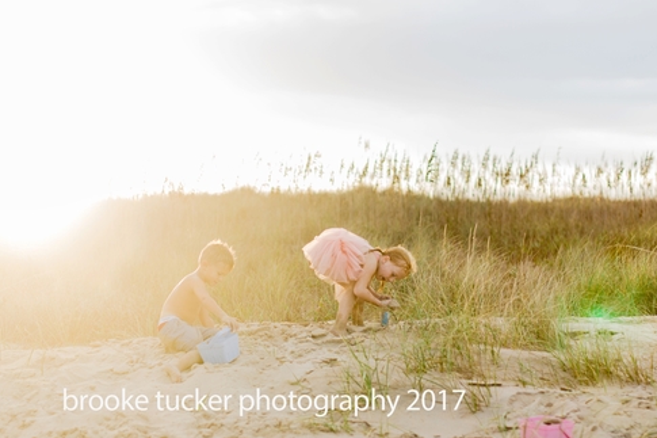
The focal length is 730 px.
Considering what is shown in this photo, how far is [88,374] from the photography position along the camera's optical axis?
190 inches

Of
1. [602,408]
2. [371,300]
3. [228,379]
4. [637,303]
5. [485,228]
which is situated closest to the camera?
[602,408]

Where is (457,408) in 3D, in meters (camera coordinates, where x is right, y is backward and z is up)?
(0.69, -3.91, -1.02)

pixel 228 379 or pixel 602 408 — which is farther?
pixel 228 379

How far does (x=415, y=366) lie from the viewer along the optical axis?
4.47 meters

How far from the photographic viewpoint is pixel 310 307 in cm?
699

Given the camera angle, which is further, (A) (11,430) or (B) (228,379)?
(B) (228,379)

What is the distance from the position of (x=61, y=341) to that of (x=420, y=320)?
10.4 ft

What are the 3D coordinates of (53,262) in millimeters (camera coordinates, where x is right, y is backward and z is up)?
(-3439, -8990, -543)

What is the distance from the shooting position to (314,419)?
3.70 meters

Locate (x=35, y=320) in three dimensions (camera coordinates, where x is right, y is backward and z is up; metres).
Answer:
(-2.68, -6.56, -0.93)

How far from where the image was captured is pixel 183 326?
521 centimetres

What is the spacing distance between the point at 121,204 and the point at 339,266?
7087 millimetres

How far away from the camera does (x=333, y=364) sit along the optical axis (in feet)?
15.4

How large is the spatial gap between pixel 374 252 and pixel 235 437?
2.65 m

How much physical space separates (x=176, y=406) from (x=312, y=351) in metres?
1.25

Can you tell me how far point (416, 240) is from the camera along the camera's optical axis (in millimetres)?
9319

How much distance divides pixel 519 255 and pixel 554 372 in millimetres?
5153

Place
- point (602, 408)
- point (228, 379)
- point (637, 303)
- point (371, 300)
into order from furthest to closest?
1. point (637, 303)
2. point (371, 300)
3. point (228, 379)
4. point (602, 408)

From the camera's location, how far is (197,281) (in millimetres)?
5376

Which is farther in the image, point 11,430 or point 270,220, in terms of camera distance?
point 270,220

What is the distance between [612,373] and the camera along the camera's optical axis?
4.32 m

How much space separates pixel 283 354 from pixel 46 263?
5016 millimetres
